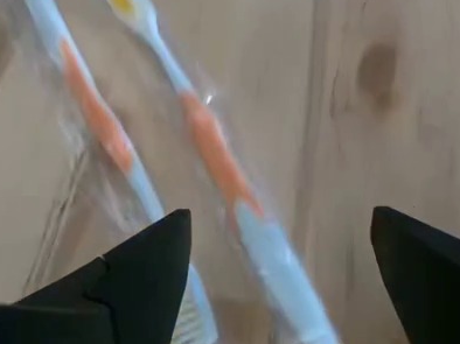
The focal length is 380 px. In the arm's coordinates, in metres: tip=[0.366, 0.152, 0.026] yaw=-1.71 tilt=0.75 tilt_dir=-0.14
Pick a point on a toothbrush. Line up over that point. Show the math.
Toothbrush: pixel (194, 335)
Spot straight below the gripper: (281, 238)
Error right in the image ≈ -0.030 m
Error up in the image ≈ -0.031 m
Image right, in the arm's axes = (cos(yaw), sin(yaw)) = (cos(-1.71), sin(-1.71)) = (-0.139, -0.990)
Image up, in the arm's axes = (-sin(yaw), cos(yaw)) = (0.990, -0.139)
Move = error right * image right + error up * image up = -0.030 * (-0.139, -0.990) + (-0.031) * (0.990, -0.139) = (-0.027, 0.034) m
Target = tip + move = (0.366, 0.152) + (-0.027, 0.034) = (0.339, 0.186) m
Length of the move = sqrt((-0.027)^2 + 0.034^2) = 0.043 m
Lined up to begin with (within 0.02 m)? 0.043 >= 0.02, so no
